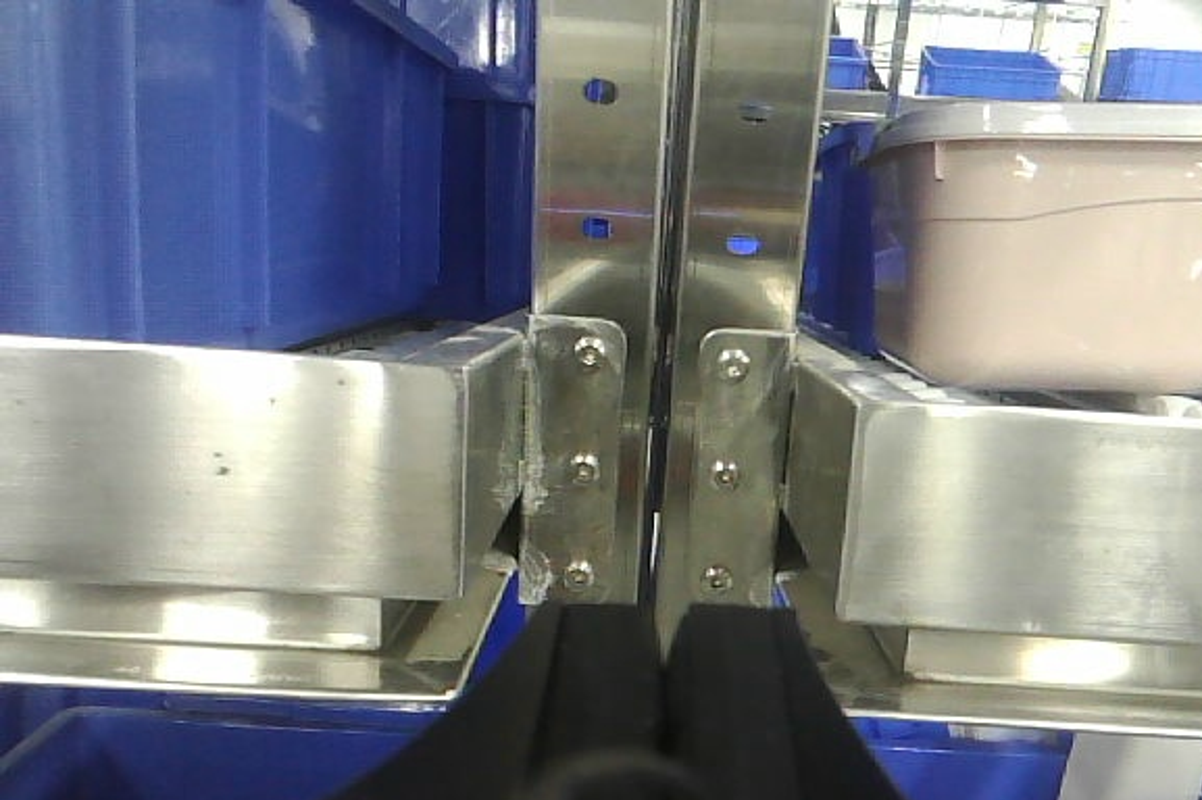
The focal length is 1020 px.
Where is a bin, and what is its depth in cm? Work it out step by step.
Pixel: (1103, 248)
Edges: (1097, 391), (1101, 104)
Span in the image = sqrt((1101 - 1097)^2 + (391 - 104)^2) = 287 px
Actual span: about 14.7 cm
Distance = focal length * actual span / span in the image = 1020 * 14.7 / 287 = 52.2 cm
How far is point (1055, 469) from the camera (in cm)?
28.8
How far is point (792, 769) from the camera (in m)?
0.082
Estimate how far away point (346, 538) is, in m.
0.279
